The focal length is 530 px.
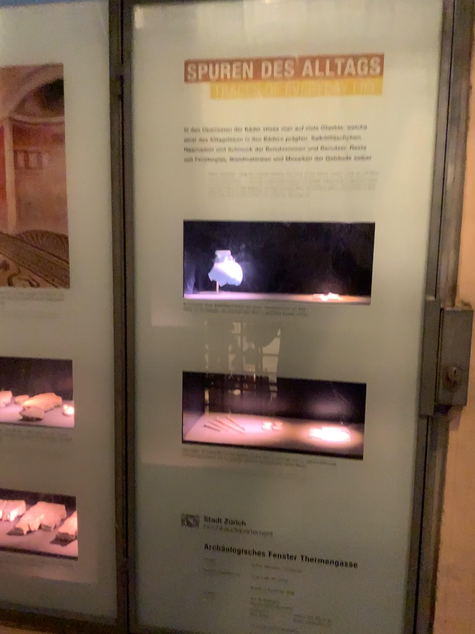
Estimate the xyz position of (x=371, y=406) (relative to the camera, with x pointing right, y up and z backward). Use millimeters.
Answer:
(257, -184, -1009)

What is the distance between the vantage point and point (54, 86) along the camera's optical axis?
3.45 ft

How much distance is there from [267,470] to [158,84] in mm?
782

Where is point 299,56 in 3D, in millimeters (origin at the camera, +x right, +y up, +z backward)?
(113, 454, -947)

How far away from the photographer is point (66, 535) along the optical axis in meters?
1.20

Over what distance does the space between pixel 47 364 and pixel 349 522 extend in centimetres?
81

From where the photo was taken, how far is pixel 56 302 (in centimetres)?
111

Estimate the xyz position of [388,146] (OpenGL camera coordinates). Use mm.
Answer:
(272, 293, -945)

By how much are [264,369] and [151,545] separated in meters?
0.46

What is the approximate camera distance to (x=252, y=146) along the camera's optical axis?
38.8 inches

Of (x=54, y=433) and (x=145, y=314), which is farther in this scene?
(x=54, y=433)

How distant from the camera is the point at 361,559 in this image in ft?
3.44

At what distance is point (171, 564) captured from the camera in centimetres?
112

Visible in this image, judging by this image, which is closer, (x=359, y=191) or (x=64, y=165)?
(x=359, y=191)

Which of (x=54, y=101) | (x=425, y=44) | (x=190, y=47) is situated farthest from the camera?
(x=54, y=101)

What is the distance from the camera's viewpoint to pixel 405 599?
103 cm

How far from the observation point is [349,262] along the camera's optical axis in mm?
986

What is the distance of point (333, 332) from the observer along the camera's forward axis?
3.29ft

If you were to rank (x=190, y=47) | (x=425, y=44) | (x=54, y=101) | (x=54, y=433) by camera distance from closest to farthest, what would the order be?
(x=425, y=44) → (x=190, y=47) → (x=54, y=101) → (x=54, y=433)

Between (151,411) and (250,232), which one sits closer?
(250,232)

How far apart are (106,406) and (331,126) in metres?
0.72

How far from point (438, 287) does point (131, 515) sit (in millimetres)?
774

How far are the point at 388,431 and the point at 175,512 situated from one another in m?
0.47
